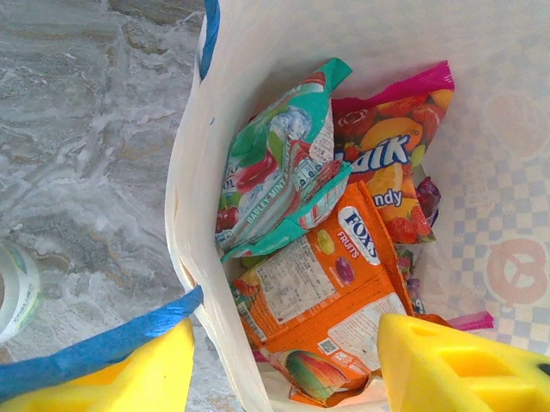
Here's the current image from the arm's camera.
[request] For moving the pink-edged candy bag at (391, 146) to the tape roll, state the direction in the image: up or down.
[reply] down
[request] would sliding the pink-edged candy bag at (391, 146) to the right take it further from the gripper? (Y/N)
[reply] Y
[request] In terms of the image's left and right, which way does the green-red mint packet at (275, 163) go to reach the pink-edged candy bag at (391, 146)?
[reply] right
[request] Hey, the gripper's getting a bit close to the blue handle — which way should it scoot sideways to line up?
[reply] left
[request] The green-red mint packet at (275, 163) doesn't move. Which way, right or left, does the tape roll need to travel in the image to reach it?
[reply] right
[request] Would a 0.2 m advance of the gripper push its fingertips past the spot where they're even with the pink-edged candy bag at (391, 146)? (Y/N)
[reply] Y
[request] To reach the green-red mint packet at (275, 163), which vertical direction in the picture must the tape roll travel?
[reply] up
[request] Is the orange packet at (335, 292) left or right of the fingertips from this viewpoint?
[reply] right
